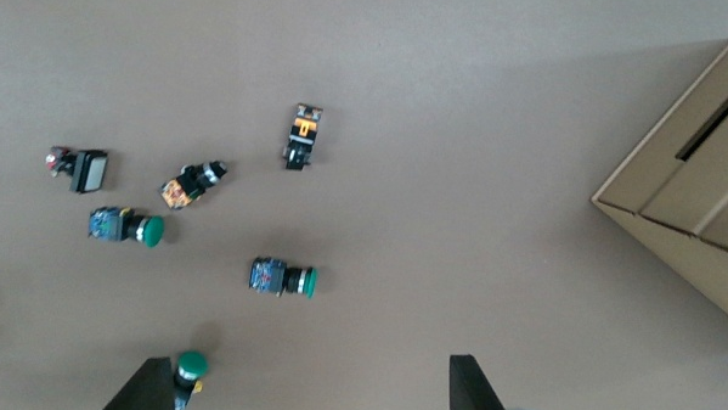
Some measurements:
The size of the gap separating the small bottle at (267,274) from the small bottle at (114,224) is 114 millimeters.
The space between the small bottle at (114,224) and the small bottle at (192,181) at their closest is 24 millimeters.
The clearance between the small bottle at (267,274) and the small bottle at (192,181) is 99 millimeters.
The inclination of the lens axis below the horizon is 77°.
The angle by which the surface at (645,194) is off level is 89°.
